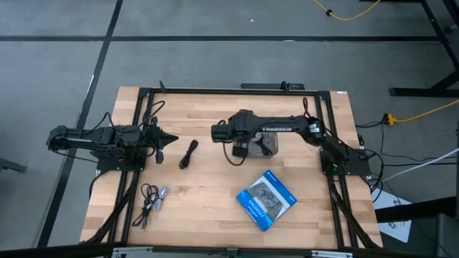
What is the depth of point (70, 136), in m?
0.802
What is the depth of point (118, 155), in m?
0.903
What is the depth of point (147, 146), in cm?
85.2
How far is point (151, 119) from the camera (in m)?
0.886
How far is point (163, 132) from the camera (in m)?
0.885
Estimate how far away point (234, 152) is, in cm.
87.9
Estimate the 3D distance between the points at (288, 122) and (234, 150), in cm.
26.4
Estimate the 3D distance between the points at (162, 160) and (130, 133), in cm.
15.7
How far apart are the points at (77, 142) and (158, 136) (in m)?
0.348
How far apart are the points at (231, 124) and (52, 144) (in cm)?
66.2
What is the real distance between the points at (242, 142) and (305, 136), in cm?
25.0
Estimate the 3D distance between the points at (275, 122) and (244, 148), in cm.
21.4
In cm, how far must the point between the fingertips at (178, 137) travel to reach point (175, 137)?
1.6
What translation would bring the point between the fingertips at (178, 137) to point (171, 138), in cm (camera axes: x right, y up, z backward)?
-2.2, -0.5, 2.7
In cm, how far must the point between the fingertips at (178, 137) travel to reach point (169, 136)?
3.8
